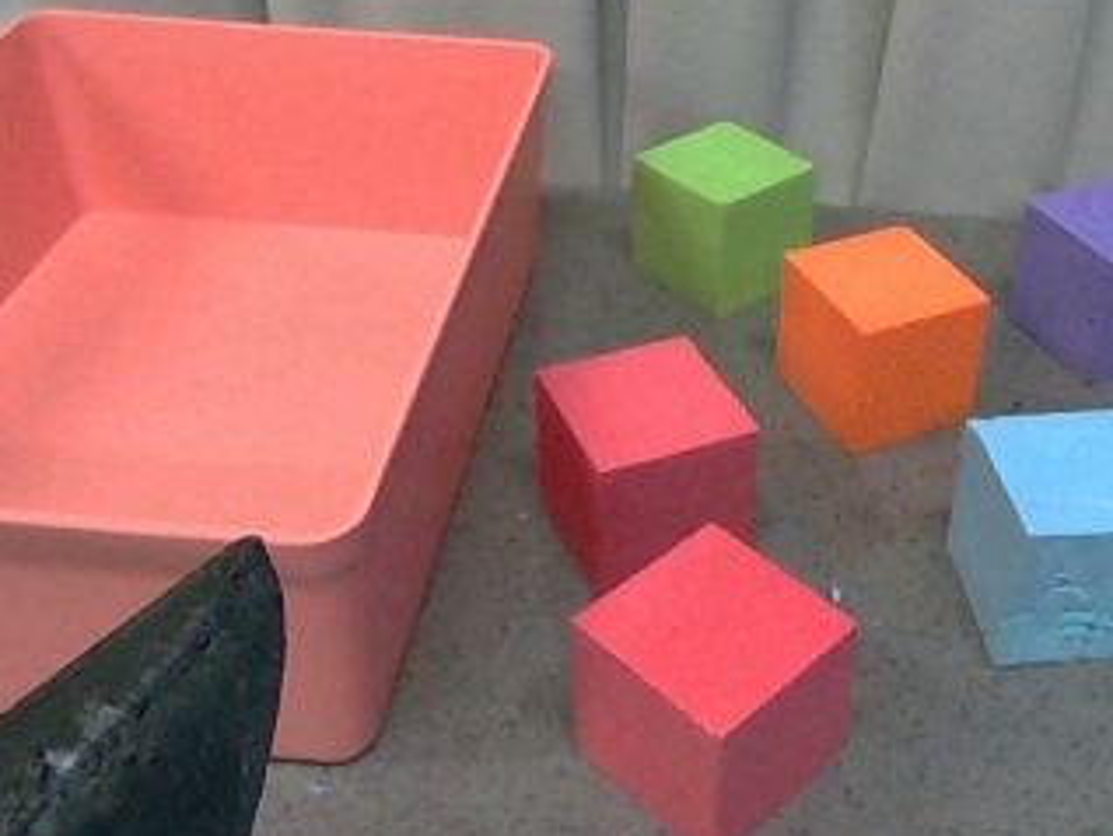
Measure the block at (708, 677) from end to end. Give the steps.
Real size ≈ 8.1 cm
Edge pixels: (619, 588), (810, 778)
Apparent size = √((810 − 619)² + (778 − 588)²) = 269 px
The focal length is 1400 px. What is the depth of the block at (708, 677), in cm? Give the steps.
Depth = focal length × real size / apparent size = 1400 × 8.1 / 269 = 42.2 cm
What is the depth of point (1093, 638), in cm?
46.5
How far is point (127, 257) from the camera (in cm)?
65.5
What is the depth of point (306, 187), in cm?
67.3
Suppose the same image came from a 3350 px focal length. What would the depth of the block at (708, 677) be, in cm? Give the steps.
Depth = focal length × real size / apparent size = 3350 × 8.1 / 269 = 100.9 cm
